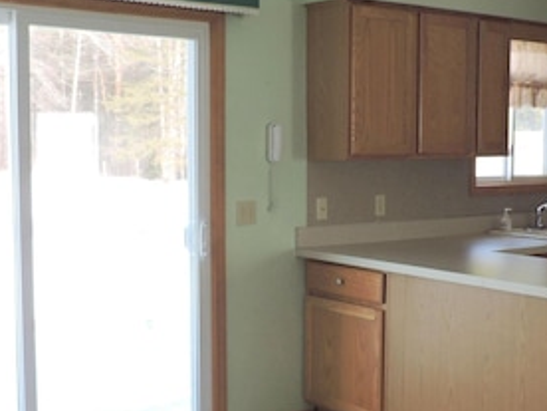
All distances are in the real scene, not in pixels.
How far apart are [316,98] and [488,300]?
1371 millimetres

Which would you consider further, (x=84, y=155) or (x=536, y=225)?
(x=536, y=225)

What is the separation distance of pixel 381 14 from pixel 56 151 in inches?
64.5

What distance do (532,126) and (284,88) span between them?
1.92 metres

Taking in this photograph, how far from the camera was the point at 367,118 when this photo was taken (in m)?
4.22

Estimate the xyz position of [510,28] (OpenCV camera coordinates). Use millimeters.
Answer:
(1260, -937, 4778)

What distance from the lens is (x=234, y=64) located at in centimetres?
414

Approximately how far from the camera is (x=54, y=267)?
3.75m

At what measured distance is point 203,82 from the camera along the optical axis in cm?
406

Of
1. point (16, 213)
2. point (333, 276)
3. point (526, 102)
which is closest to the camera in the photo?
point (16, 213)

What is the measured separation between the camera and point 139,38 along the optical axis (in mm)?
3909

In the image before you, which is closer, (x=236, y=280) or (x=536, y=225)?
(x=236, y=280)

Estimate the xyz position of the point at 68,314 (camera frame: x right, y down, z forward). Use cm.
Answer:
(-87, 46, 381)

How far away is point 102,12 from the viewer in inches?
147

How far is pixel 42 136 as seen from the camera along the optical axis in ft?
12.0

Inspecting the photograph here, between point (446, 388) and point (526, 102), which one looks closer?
point (446, 388)

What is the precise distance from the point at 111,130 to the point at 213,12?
2.33ft

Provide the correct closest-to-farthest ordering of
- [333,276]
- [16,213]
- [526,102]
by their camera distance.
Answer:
1. [16,213]
2. [333,276]
3. [526,102]

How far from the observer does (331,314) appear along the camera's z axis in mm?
4290

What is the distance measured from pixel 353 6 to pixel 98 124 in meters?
1.29

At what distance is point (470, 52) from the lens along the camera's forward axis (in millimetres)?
4607

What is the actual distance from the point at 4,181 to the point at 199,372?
1.25 meters

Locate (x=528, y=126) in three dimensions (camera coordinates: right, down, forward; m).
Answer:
(1.55, -0.48, 5.45)
